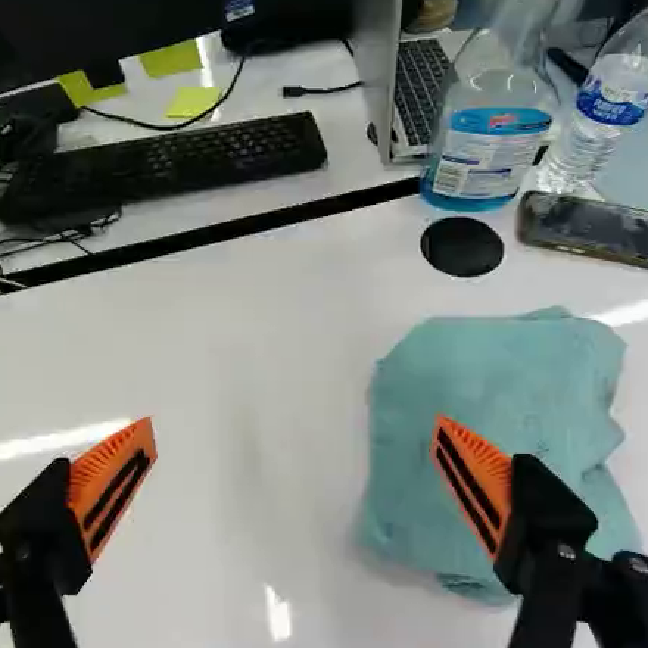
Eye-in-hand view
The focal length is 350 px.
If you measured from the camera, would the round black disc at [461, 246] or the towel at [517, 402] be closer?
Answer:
That would be the towel.
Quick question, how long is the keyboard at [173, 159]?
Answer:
It comes to about 43.4 cm.
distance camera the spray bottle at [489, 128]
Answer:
It's 33.7 cm away.
